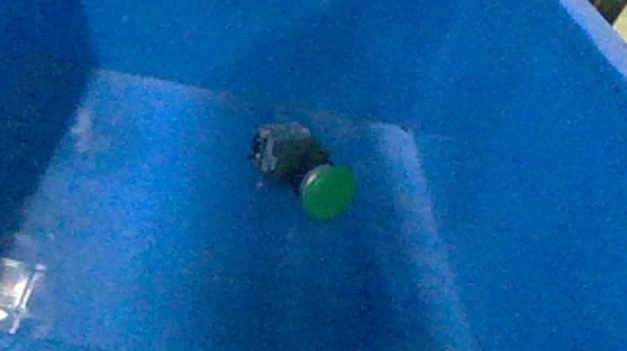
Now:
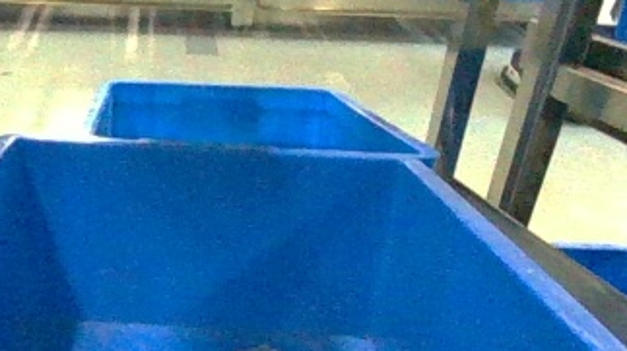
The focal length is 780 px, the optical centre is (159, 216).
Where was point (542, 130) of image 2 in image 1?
out of view
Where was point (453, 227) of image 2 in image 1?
[546, 10]
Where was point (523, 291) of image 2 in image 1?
[624, 95]
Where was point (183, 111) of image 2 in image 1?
out of view
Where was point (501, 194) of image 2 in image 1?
out of view
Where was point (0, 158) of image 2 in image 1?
out of view
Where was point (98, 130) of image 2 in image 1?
out of view
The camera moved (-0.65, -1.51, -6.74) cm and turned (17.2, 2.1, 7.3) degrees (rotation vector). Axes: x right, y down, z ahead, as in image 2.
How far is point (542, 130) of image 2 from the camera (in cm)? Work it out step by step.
Same point in image 1: out of view, so can't triangulate
Estimated depth ~ 103.7 cm
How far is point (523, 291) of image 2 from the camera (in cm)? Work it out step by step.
Same point in image 1: (624, 95)
Lens distortion: small
Without the rotation = (624, 95) rotated by (-17.2, -2.1, -7.3) degrees = (577, 276)
Parallax in x = 577 - 523 = 54 px
Pixels from centre = 577 - 159 = 418 px
Depth = (focal length * move right - pixels from centre * move ahead) / parallax = (780 * (-0.65) - 418 * (-6.74)) / 54 = (-507 - (-2817.32)) / 54 = 2310.32 / 54 = 42.8 cm
